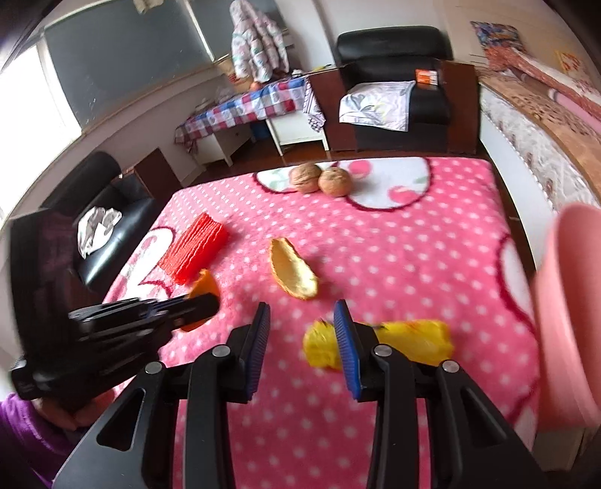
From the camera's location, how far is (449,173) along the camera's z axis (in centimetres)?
21.5

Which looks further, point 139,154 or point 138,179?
point 139,154

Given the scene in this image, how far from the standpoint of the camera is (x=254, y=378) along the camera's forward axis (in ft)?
0.24

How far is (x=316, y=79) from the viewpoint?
1.03m

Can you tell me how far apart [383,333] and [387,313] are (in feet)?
0.09

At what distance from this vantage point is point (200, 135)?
5.342 ft

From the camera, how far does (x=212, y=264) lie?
0.24m

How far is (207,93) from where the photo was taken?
5.869 ft

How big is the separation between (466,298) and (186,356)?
0.23m

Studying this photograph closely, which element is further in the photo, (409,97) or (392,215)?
(409,97)

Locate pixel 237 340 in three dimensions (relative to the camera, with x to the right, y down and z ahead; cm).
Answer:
(-2.6, 3.8, 8.7)

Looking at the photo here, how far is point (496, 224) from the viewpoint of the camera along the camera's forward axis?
0.15 m

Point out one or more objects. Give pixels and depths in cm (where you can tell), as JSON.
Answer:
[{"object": "yellow wrapper", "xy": [413, 339], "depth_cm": 11.7}, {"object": "held peel", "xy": [205, 288], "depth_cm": 17.2}, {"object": "pink bin", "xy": [571, 301]}]

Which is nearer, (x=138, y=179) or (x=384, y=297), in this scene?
(x=384, y=297)

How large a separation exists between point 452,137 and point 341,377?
4.359ft

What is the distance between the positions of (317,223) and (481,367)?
7.74 inches

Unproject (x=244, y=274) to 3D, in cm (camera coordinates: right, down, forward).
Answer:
(-5.6, 2.6, 22.1)

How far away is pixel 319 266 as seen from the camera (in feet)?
0.66
